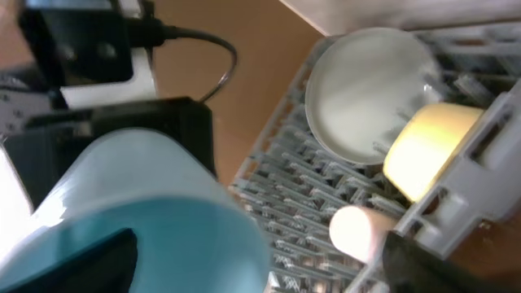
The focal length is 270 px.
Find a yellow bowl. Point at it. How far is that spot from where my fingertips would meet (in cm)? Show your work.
Where the fingertips would meet: at (257, 242), depth ≈ 9.5 cm
Yellow bowl: at (424, 149), depth ≈ 25.2 cm
Forward = object depth − fingertip depth = 25.2 − 9.5 = 15.7 cm
Right of the fingertips ≈ 16.0 cm
Down from the fingertips ≈ -3.1 cm
Total distance = √(forward² + right² + down²) = √(15.7² + 16.0² + (-3.1)²) = 22.6 cm
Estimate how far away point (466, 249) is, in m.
0.291
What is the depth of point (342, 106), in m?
0.384
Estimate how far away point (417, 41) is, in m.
0.347
